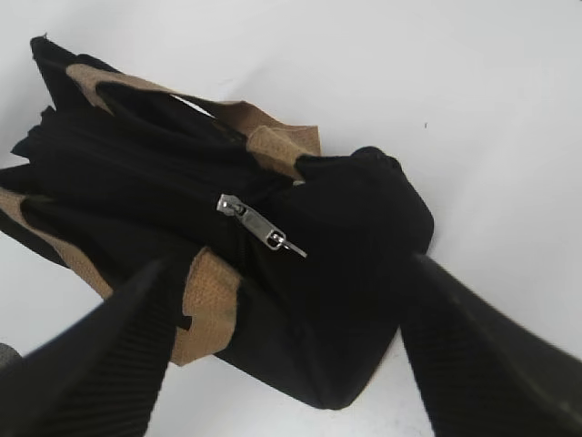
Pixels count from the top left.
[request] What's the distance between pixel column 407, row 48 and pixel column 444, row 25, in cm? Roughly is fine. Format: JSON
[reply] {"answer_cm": 4}
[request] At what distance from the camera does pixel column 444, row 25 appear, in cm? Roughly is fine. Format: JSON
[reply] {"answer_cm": 39}
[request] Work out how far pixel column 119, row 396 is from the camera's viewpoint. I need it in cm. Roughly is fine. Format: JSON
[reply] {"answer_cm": 9}
